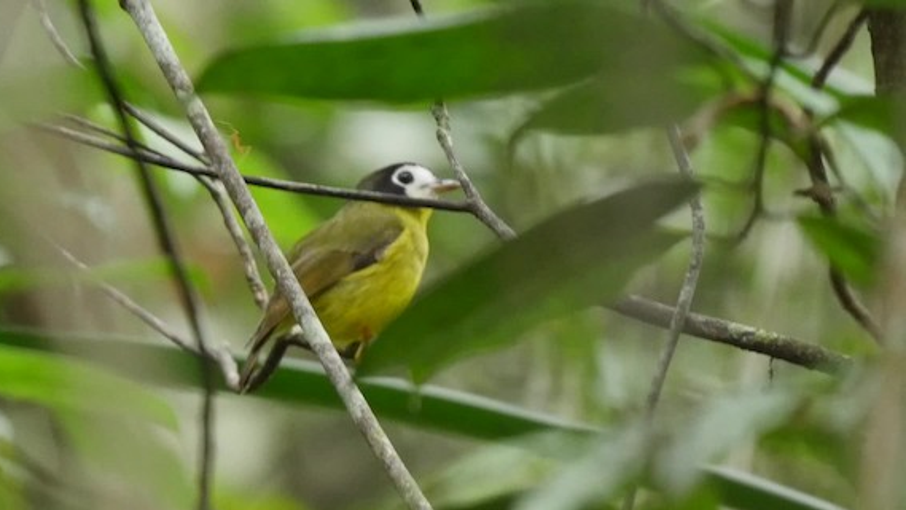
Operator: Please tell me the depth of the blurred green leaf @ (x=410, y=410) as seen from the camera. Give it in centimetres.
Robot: The blurred green leaf @ (x=410, y=410) sits about 81.9 cm away.
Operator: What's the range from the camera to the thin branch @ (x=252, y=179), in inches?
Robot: About 30.2 in from the camera.
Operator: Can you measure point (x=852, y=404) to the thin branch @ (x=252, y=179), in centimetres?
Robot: About 24.1 cm.
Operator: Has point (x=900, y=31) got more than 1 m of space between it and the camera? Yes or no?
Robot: No
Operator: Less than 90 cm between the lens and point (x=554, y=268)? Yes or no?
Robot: Yes
